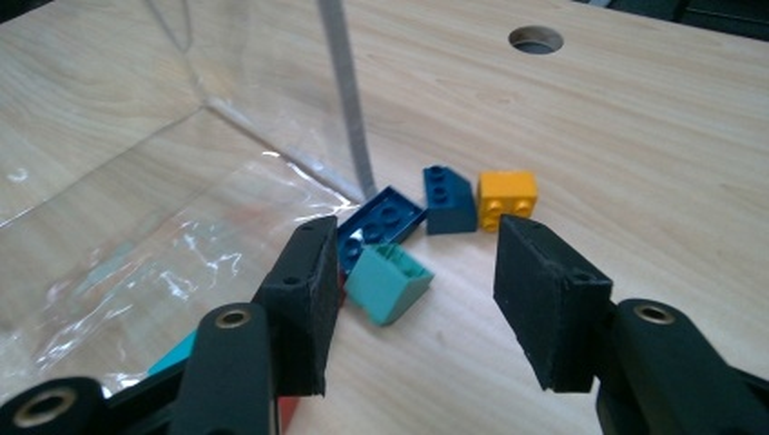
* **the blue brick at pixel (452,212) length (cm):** 4.0
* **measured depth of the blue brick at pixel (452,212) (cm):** 23.0
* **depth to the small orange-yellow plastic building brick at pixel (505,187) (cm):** 22.5
